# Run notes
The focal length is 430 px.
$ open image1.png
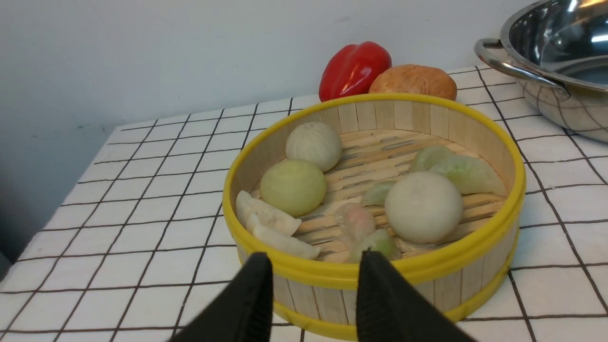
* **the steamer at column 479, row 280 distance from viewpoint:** 26 cm
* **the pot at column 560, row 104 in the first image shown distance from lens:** 37 cm
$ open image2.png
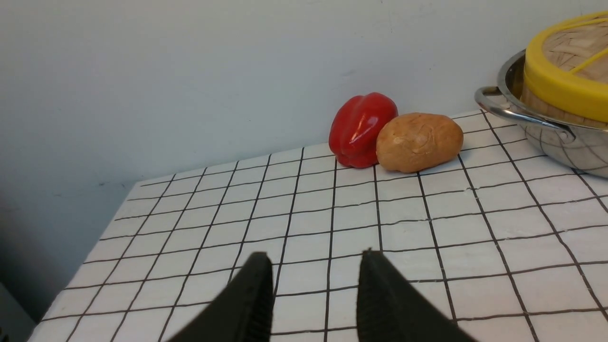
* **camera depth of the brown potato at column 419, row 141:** 44 cm
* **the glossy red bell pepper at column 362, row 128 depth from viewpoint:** 48 cm
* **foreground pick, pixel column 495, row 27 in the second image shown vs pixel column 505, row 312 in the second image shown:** pixel column 505, row 312 in the second image shown
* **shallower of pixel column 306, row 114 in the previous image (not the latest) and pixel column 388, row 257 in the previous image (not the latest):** pixel column 388, row 257 in the previous image (not the latest)
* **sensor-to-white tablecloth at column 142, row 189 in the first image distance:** 46 cm
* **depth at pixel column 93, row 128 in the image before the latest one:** 62 cm
